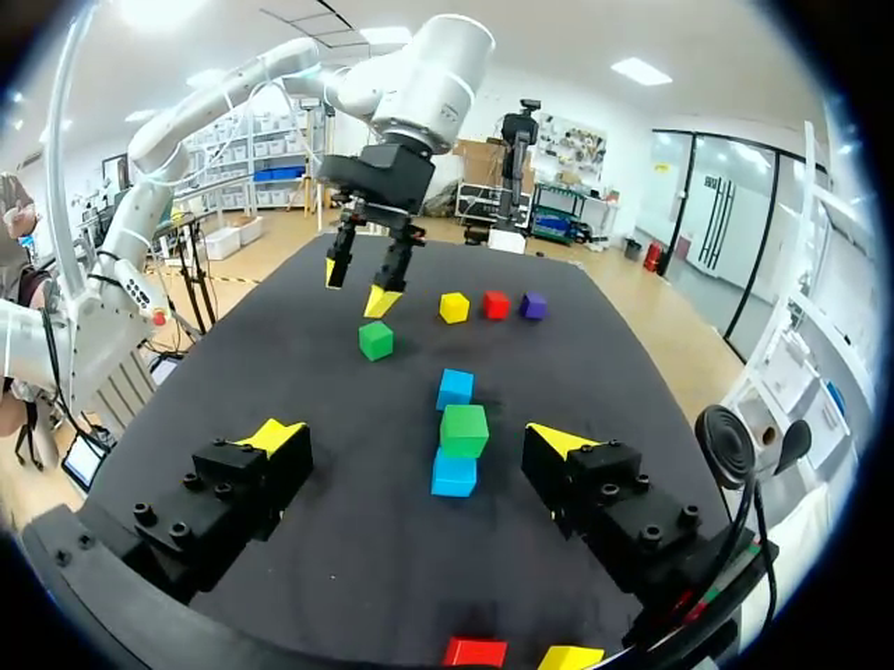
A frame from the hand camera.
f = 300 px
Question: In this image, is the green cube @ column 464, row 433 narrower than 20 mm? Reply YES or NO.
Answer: NO

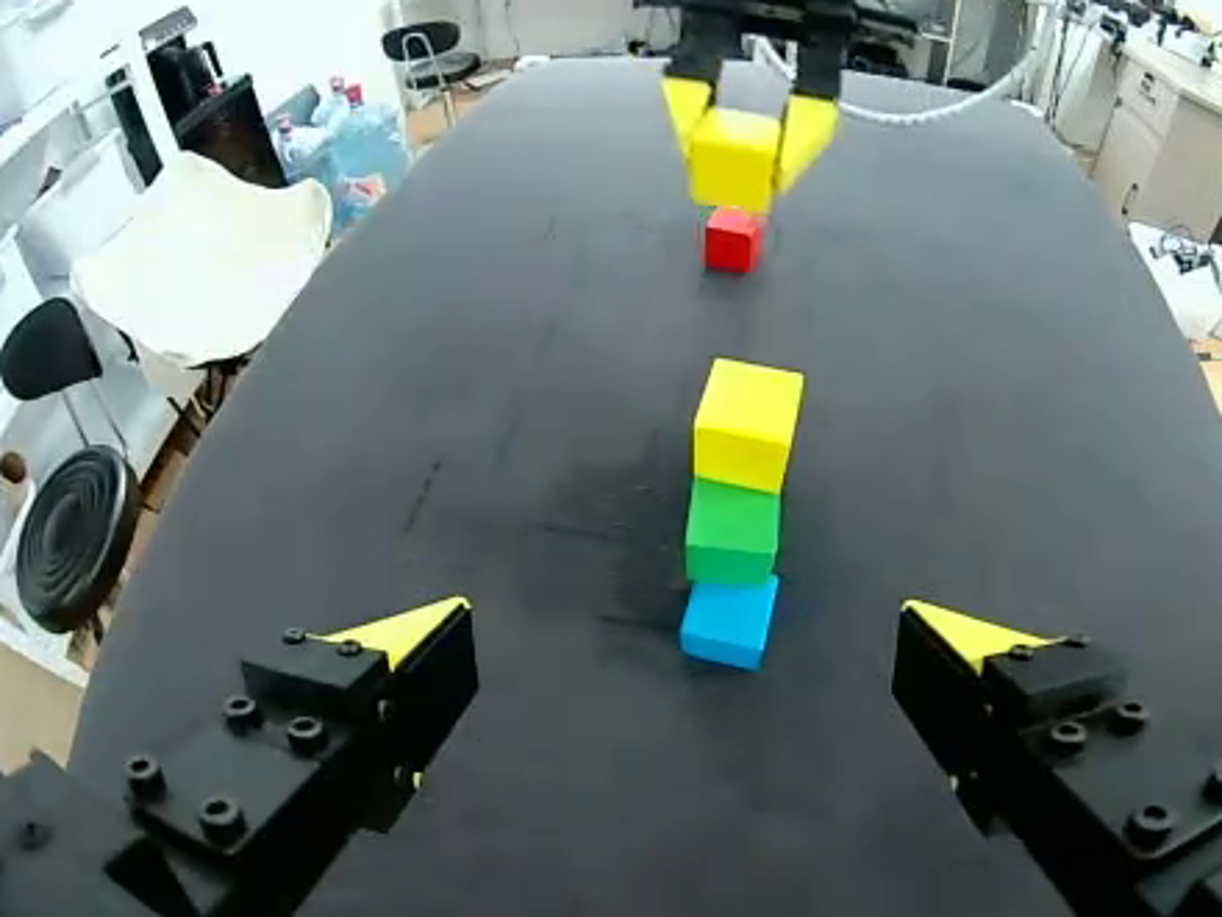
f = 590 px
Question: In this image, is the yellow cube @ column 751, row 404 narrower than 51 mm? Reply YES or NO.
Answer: YES

